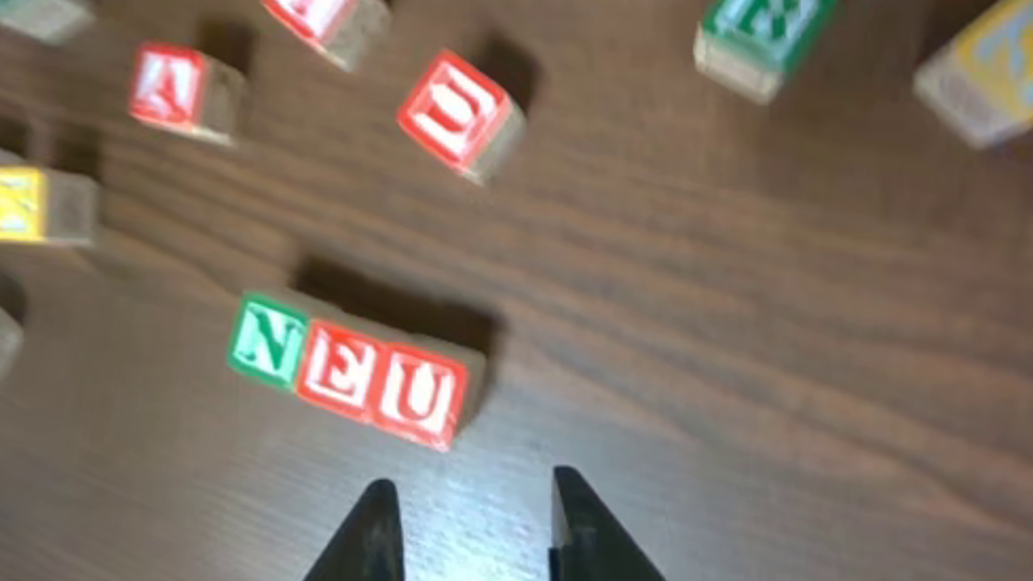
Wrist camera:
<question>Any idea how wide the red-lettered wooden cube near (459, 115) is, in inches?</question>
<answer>1.6</answer>
